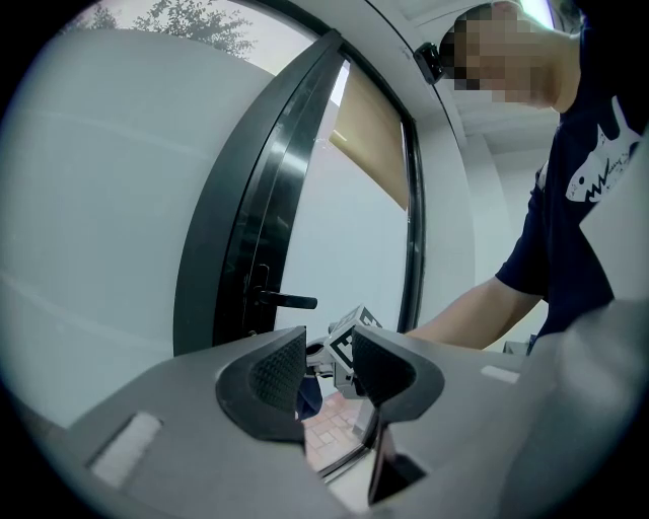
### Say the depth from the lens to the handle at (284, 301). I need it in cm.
26.9

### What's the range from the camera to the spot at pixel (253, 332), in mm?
261

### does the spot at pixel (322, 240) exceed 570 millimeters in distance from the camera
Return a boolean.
false

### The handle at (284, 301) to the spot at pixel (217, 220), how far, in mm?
176

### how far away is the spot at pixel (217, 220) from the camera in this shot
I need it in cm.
19.5

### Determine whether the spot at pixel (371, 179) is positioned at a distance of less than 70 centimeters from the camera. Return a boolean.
true

